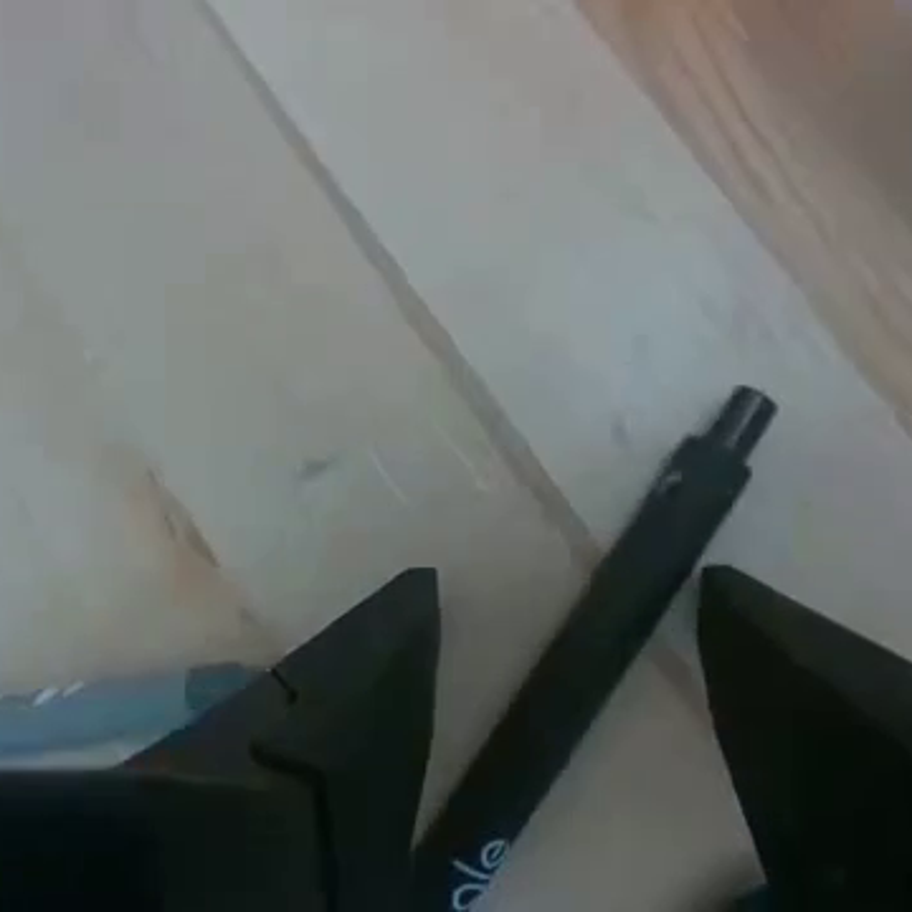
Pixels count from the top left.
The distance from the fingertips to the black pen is 0.008 metres.
